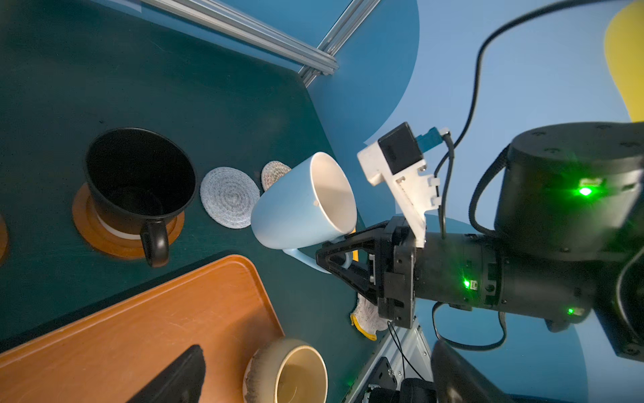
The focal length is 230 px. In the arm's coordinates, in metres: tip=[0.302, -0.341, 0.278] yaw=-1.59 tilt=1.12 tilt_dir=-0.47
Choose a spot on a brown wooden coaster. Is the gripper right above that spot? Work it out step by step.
Brown wooden coaster: at (105, 237)
Spot straight below the gripper: (166, 350)
Gap right in the picture ≈ -0.089 m
Gap up in the picture ≈ 0.104 m
Picture right, in the arm's axes = (cos(yaw), sin(yaw)) = (cos(-1.59), sin(-1.59)) = (-0.019, -1.000)
Picture up, in the arm's axes = (-sin(yaw), cos(yaw)) = (1.000, -0.019)
Move = gap right · picture right + gap up · picture up = -0.089 · (-0.019, -1.000) + 0.104 · (1.000, -0.019) = (0.106, 0.087) m
Goal = tip + move = (0.302, -0.341) + (0.106, 0.087) = (0.408, -0.254) m
Distance to move = √(0.106² + 0.087²) = 0.137 m
Lined up (within 0.02 m)? 0.137 ≥ 0.02, so no
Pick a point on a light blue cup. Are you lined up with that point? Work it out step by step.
Light blue cup: at (300, 205)
Spot straight below the gripper: (166, 350)
Gap right in the picture ≈ 0.040 m
Gap up in the picture ≈ 0.111 m
Picture right, in the arm's axes = (cos(yaw), sin(yaw)) = (cos(-1.59), sin(-1.59)) = (-0.019, -1.000)
Picture up, in the arm's axes = (-sin(yaw), cos(yaw)) = (1.000, -0.019)
Move = gap right · picture right + gap up · picture up = 0.040 · (-0.019, -1.000) + 0.111 · (1.000, -0.019) = (0.110, -0.042) m
Goal = tip + move = (0.302, -0.341) + (0.110, -0.042) = (0.412, -0.383) m
Distance to move = √(0.110² + (-0.042)²) = 0.118 m
Lined up (within 0.02 m)? 0.118 ≥ 0.02, so no
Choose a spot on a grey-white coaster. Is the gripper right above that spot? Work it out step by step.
Grey-white coaster: at (230, 197)
Spot straight below the gripper: (166, 350)
Gap right in the picture ≈ 0.036 m
Gap up in the picture ≈ 0.207 m
Picture right, in the arm's axes = (cos(yaw), sin(yaw)) = (cos(-1.59), sin(-1.59)) = (-0.019, -1.000)
Picture up, in the arm's axes = (-sin(yaw), cos(yaw)) = (1.000, -0.019)
Move = gap right · picture right + gap up · picture up = 0.036 · (-0.019, -1.000) + 0.207 · (1.000, -0.019) = (0.206, -0.040) m
Goal = tip + move = (0.302, -0.341) + (0.206, -0.040) = (0.508, -0.381) m
Distance to move = √(0.206² + (-0.040)²) = 0.210 m
Lined up (within 0.02 m)? 0.210 ≥ 0.02, so no
